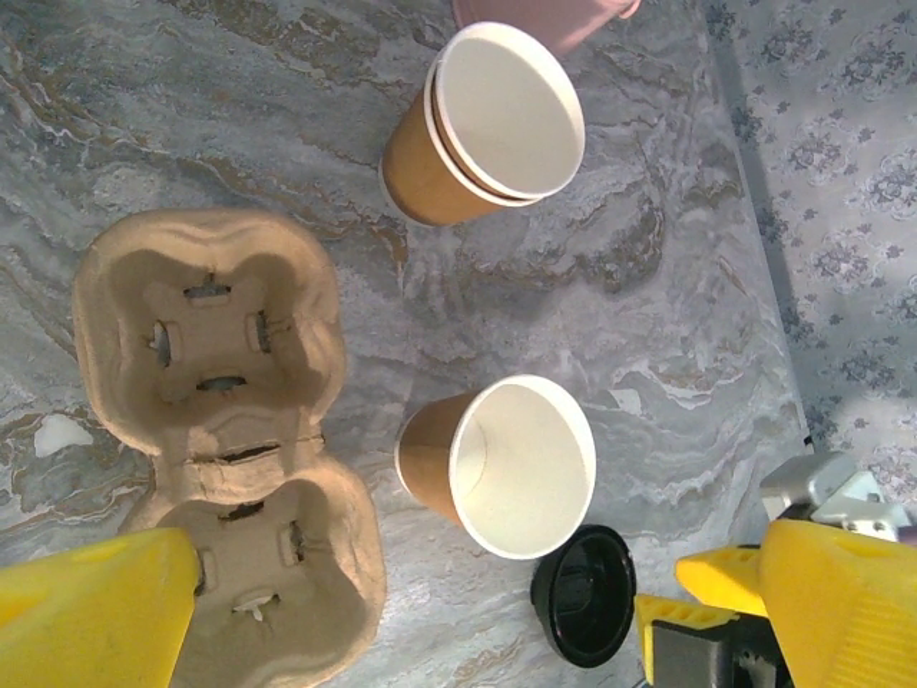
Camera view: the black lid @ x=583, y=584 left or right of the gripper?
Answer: The black lid @ x=583, y=584? right.
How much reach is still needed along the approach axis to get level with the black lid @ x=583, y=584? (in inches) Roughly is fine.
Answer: The black lid @ x=583, y=584: 8 inches.
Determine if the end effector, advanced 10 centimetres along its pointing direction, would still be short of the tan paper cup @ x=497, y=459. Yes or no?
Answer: yes
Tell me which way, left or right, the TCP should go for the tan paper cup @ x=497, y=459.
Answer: Looks like right.
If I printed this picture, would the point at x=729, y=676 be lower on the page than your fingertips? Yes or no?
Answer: Yes.
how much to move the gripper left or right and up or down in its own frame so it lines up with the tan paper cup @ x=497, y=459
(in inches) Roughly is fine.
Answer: The gripper should go 1 inch right and 6 inches down.
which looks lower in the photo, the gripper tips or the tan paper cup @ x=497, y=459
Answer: The gripper tips are lower in the photo.
